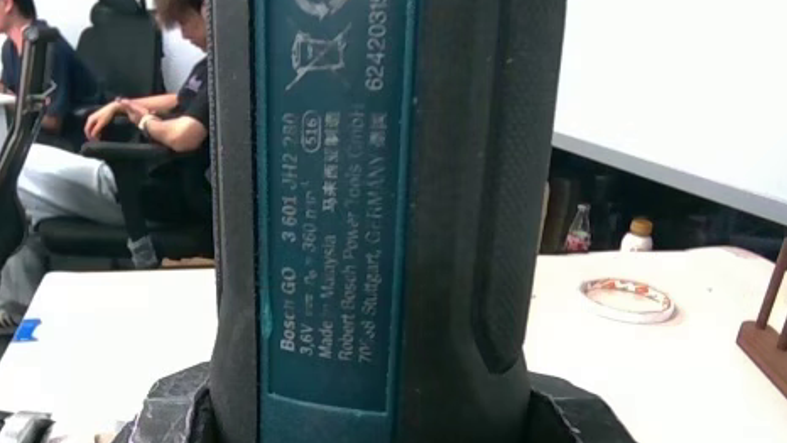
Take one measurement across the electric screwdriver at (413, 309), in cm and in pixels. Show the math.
True span ≈ 3.1 cm
Opposite edges: (220, 309), (526, 309)
Span in pixels = 526 - 220 = 306 px
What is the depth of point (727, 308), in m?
0.623
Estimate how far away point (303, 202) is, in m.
0.062
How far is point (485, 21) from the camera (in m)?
0.058
